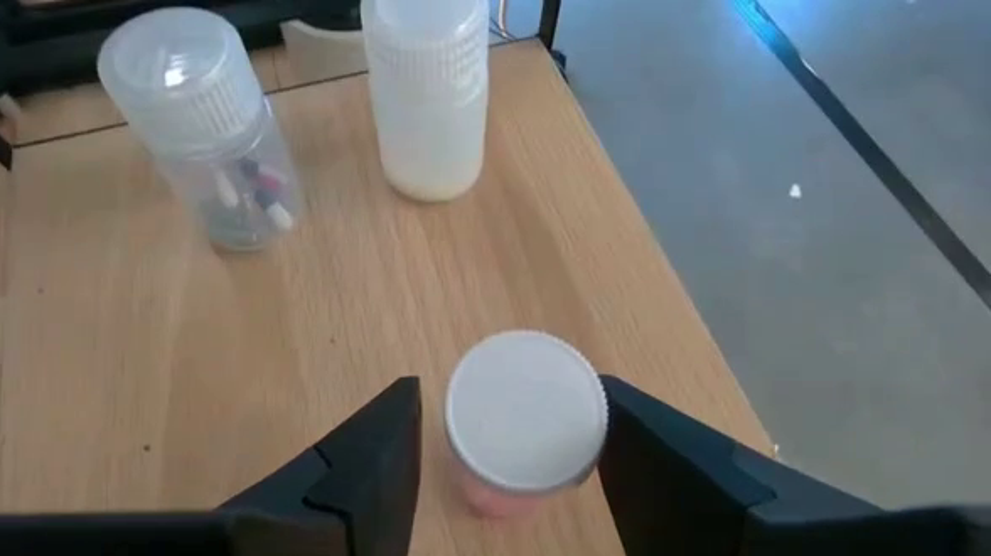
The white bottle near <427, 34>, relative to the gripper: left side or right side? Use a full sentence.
Compared with the jaws, the white bottle near <427, 34> is off to the left.
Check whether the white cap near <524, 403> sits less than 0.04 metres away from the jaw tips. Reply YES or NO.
YES
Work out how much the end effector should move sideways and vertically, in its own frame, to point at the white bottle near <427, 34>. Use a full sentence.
The sideways and vertical offset from the gripper's axis to the white bottle near <427, 34> is 0.019 metres to the left and 0.070 metres up.
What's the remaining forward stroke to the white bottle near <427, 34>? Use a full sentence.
For the fingertips to be even with the white bottle near <427, 34>, the arm must advance 0.048 metres.
